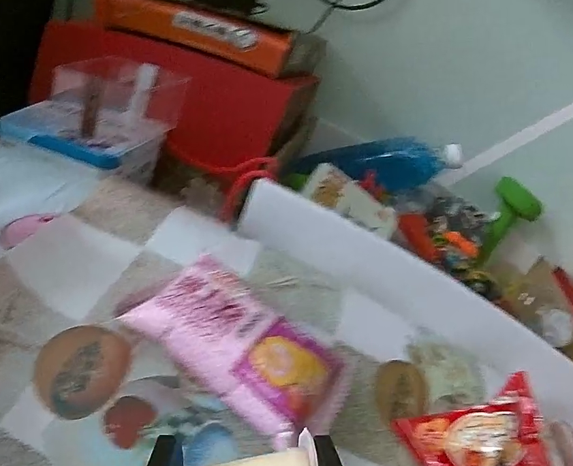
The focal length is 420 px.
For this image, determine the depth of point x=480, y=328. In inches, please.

Estimated at 12.1 inches.

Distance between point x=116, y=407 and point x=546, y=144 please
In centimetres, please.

Looks like 62.0 centimetres.

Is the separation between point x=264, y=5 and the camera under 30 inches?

Yep.

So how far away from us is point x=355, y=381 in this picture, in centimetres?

21.7 centimetres from the camera.

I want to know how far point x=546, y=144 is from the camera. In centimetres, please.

That's 52.1 centimetres.

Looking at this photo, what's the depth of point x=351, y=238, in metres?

About 0.305 metres.

